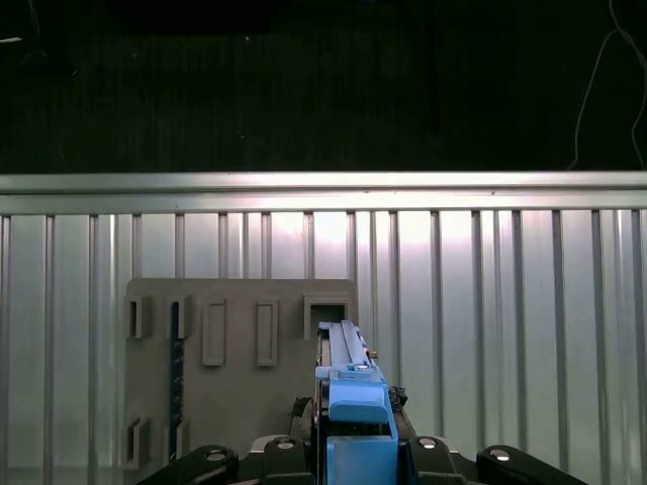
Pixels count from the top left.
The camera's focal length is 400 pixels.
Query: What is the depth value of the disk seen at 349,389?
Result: 12.8 cm.
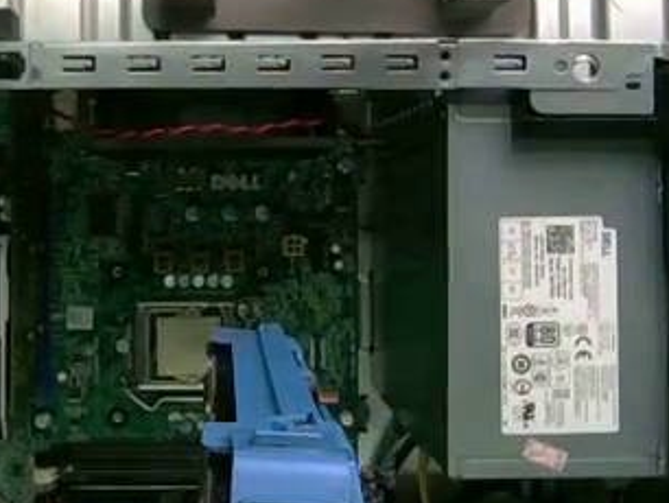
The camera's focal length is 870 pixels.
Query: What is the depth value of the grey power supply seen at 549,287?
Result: 32.3 cm.
